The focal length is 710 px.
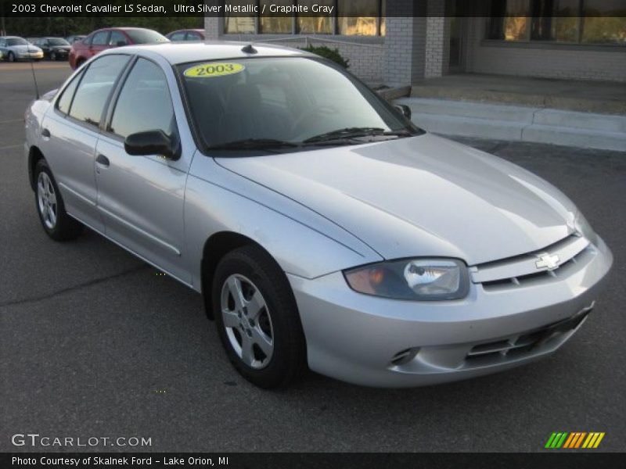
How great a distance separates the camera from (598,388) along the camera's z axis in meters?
3.43

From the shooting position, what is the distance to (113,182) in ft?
14.7

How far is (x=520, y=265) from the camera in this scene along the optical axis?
120 inches

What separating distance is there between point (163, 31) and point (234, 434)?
5056 centimetres

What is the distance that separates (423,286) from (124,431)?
1.46 meters

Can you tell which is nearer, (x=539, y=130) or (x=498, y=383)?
(x=498, y=383)

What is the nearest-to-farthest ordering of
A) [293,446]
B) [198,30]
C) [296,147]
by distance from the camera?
[293,446]
[296,147]
[198,30]

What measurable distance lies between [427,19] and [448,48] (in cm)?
80

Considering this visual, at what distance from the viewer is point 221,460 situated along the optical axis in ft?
9.62

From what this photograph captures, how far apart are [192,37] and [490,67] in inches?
449

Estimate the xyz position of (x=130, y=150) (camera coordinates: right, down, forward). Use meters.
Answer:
(-1.00, -0.46, 3.86)

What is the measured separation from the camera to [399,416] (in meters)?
3.23

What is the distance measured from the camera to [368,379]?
300 centimetres

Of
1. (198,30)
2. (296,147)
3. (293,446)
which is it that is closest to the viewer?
(293,446)

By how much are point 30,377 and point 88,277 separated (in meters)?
1.48

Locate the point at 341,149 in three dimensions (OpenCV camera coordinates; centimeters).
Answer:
(16, -48, 397)

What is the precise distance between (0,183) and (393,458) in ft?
21.4

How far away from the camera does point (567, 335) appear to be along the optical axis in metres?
3.35

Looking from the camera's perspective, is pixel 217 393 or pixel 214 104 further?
pixel 214 104

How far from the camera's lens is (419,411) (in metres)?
3.27

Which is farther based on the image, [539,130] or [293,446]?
[539,130]

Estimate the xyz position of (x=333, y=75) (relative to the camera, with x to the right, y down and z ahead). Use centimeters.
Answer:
(14, -106, 470)

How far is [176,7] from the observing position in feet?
159
